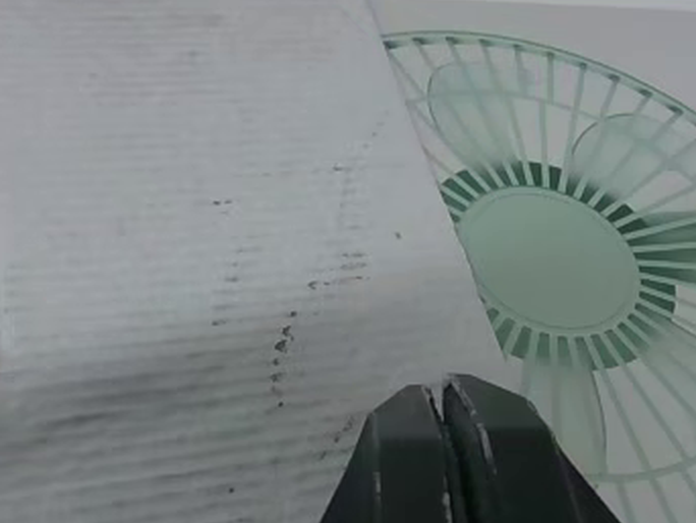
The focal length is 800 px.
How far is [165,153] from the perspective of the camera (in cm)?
12.4

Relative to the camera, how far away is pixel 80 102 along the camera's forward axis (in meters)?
0.128

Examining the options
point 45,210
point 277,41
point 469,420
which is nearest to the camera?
point 469,420

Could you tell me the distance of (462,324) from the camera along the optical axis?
11.4cm

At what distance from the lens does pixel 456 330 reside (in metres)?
0.113

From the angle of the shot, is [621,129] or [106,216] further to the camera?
[621,129]

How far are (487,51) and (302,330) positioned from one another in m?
0.080

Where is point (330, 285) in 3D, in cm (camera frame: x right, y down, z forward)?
(-0.2, 0.4, 11.3)

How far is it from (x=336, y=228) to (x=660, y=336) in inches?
2.08

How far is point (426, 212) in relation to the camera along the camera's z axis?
127mm

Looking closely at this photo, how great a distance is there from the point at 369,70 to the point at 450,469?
0.288 feet

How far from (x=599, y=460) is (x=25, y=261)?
8.2 cm

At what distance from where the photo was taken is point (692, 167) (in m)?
0.149

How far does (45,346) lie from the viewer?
0.324 ft

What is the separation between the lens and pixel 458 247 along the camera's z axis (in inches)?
4.86

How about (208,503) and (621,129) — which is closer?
(208,503)

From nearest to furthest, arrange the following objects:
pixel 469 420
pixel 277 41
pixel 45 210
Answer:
pixel 469 420, pixel 45 210, pixel 277 41

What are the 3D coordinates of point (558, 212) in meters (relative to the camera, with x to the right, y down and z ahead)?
(0.036, -0.008, 0.135)

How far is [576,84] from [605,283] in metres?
0.051

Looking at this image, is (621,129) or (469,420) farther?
(621,129)

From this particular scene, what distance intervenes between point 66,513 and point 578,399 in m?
0.069

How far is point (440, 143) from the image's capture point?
140mm

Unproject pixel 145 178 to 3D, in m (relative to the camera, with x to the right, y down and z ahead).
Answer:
(-0.030, -0.012, 0.120)
